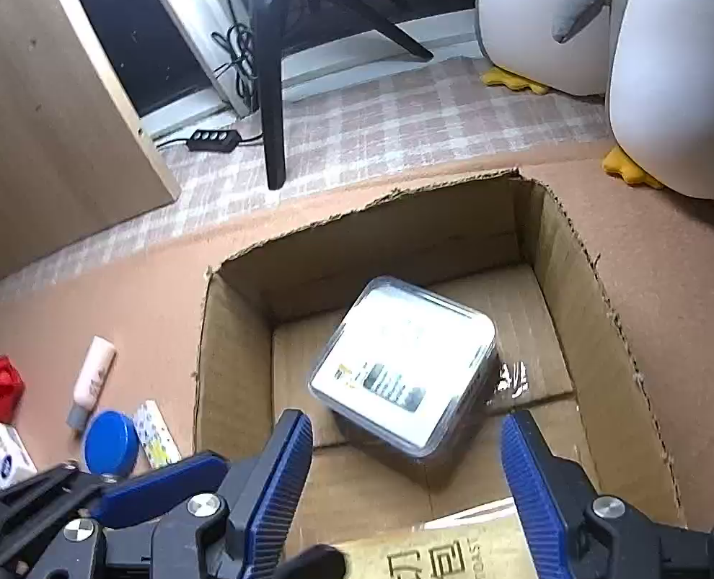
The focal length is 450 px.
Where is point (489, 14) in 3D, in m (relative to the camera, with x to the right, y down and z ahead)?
(0.096, -0.213, 0.285)

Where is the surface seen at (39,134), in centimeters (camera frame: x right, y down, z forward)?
(-31.1, -15.1, 33.2)

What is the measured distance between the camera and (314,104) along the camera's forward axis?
15.69 inches

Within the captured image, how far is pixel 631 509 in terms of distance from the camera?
0.217ft

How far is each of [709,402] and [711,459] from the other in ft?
0.09

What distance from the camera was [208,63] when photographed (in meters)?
0.37

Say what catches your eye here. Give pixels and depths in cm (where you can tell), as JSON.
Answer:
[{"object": "cardboard box", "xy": [589, 268], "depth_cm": 15.6}, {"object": "clear plastic case", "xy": [403, 376]}, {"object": "white packet", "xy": [6, 455]}, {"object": "tripod", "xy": [273, 81], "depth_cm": 30.5}]

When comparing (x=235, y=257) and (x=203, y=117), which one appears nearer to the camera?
(x=235, y=257)

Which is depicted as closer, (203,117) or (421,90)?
(421,90)

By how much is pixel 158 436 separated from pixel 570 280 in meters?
0.25

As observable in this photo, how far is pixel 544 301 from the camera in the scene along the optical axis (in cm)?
21.5

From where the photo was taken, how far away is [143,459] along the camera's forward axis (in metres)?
0.26

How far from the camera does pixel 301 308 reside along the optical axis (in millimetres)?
258

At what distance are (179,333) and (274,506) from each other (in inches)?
9.55

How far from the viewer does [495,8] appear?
0.27 meters

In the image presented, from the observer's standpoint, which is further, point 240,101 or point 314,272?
point 240,101

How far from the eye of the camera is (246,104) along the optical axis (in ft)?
1.38

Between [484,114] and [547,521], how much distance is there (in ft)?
1.02
